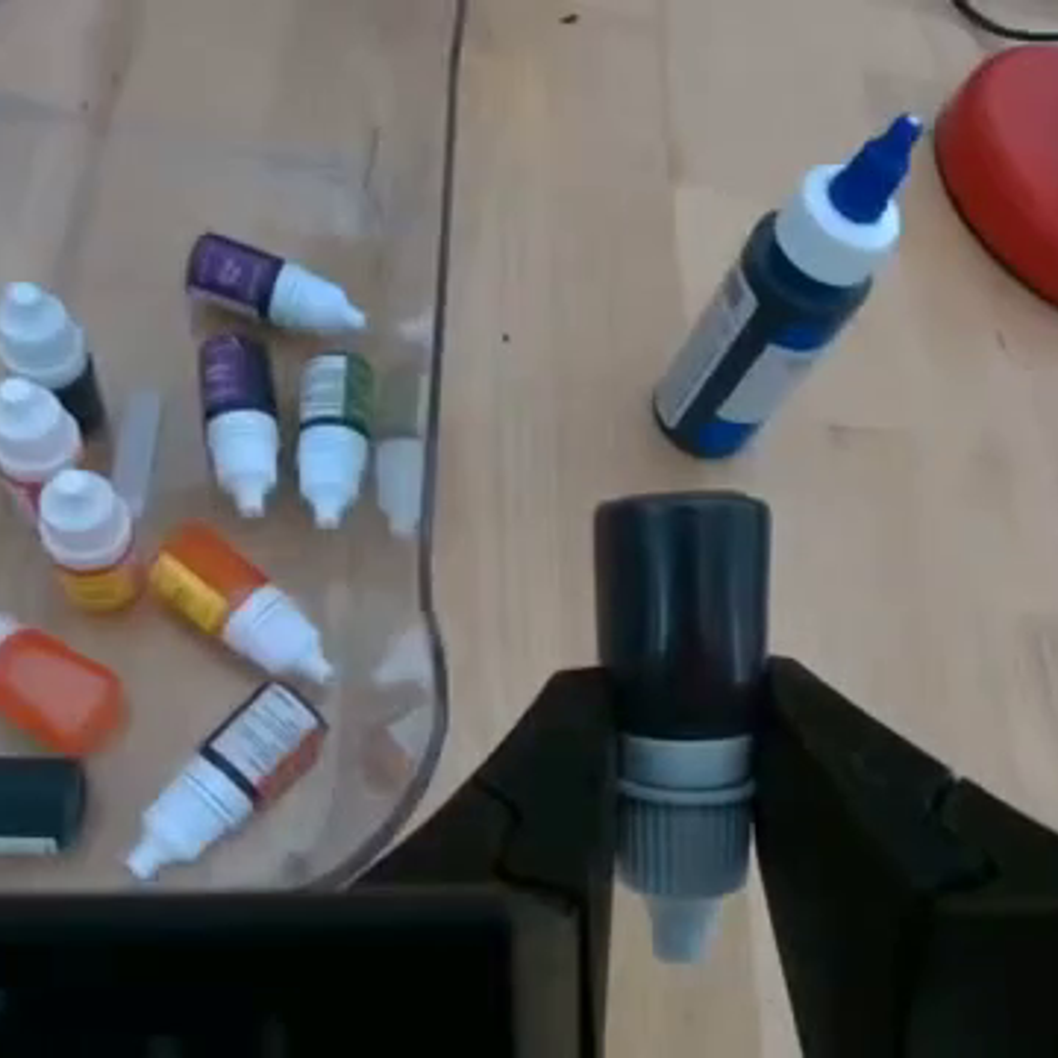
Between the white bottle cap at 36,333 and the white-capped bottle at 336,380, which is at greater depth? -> The white-capped bottle
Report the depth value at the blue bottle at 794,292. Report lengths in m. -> 0.242 meters
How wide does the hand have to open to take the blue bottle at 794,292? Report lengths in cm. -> 3.2 centimeters
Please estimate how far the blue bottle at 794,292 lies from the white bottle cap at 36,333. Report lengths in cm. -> 17.8 centimeters
